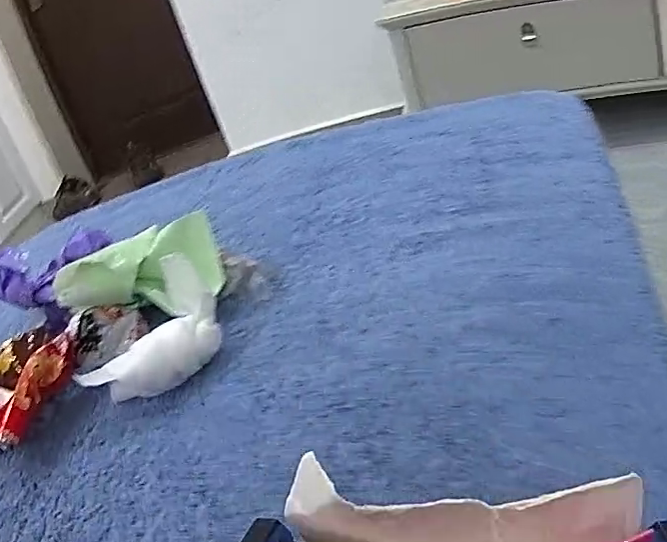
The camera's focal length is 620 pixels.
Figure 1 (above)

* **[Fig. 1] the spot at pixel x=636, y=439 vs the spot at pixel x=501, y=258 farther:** spot at pixel x=501, y=258
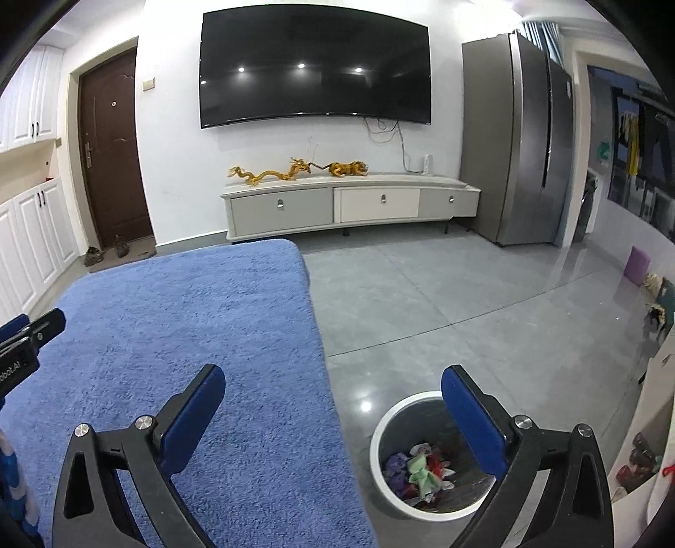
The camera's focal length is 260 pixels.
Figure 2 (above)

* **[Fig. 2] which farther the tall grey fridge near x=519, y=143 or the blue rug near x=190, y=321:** tall grey fridge
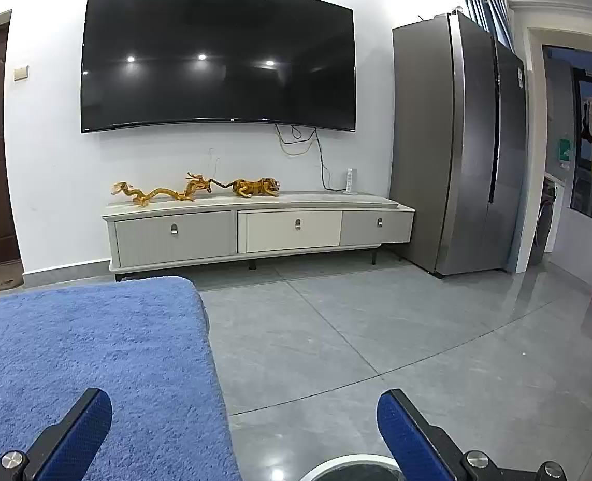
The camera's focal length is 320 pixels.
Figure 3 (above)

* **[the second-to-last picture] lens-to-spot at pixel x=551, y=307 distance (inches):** 41.3
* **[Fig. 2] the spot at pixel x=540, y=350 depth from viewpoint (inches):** 32.1
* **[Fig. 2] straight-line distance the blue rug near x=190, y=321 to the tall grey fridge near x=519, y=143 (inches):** 78.1
